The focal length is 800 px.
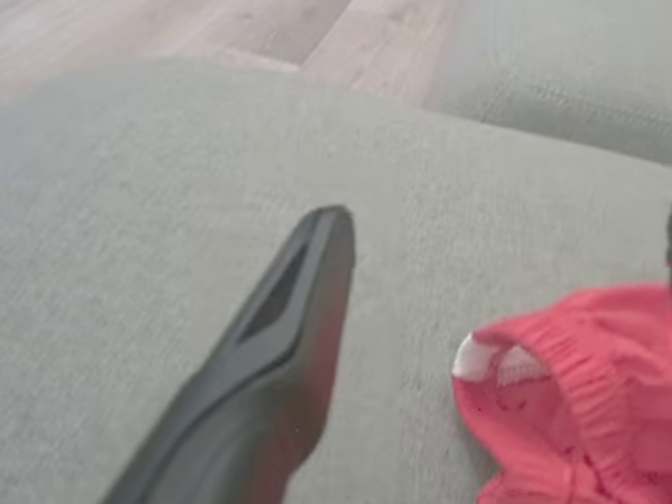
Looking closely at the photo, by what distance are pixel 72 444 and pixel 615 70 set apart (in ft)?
1.723

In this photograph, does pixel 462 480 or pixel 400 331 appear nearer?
pixel 462 480

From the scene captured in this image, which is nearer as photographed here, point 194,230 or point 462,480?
point 462,480

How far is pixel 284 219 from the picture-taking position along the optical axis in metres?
0.359

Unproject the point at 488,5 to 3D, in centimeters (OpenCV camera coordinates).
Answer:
(15.1, -24.9, 77.9)

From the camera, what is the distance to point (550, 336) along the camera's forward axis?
0.747 ft

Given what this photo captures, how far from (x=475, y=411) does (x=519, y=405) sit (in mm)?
15

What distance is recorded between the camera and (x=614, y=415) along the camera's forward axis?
211mm

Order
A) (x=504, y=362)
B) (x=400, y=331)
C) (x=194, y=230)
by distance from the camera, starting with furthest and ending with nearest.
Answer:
(x=194, y=230) > (x=400, y=331) > (x=504, y=362)

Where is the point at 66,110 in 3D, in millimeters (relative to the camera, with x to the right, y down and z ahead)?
(-135, -74, 437)

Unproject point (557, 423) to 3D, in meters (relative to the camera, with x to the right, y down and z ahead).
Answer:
(0.063, 0.049, 0.228)

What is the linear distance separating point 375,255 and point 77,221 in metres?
0.121

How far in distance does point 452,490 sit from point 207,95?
0.285m

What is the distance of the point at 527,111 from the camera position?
2.051 ft

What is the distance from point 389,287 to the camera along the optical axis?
0.326 metres

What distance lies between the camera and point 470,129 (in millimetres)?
473

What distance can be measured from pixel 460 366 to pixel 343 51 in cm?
121.5

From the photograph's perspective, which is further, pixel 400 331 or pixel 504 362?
pixel 400 331

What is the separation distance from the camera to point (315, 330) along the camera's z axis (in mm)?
88

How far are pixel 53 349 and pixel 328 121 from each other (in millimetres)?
207

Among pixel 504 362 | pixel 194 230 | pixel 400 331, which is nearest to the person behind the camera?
pixel 504 362

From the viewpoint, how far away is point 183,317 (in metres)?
0.306

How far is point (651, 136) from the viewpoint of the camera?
606 mm
